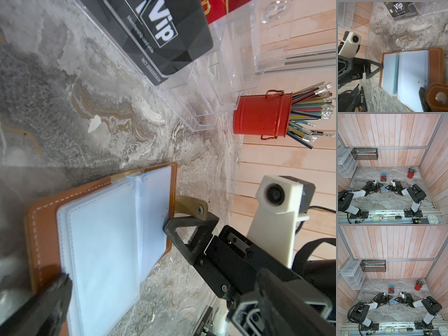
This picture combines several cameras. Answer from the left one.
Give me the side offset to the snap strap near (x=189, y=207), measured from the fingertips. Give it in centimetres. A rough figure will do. Just about 3 centimetres to the right.
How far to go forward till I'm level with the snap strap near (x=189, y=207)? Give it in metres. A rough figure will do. Around 0.12 metres forward.
